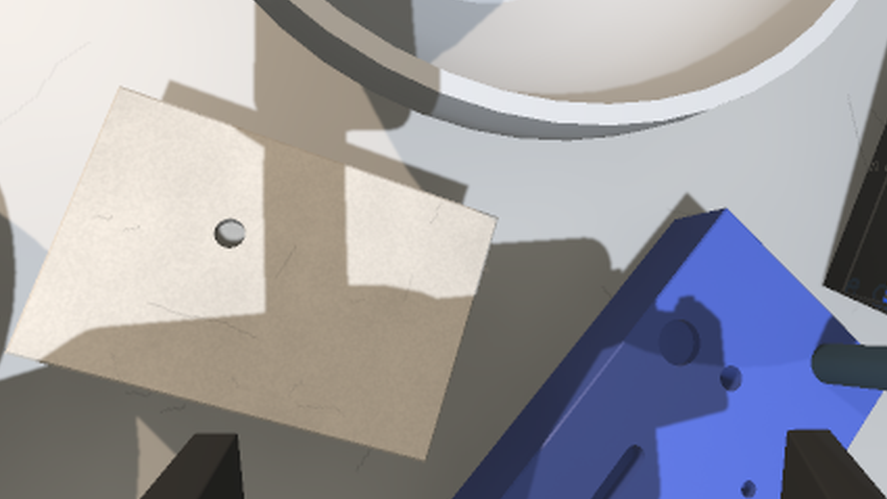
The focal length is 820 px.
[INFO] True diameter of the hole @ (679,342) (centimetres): 1.2
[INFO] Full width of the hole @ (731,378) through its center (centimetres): 0.6
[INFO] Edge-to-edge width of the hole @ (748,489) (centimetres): 0.4
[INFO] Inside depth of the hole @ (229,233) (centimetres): 0.7
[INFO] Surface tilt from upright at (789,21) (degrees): 5
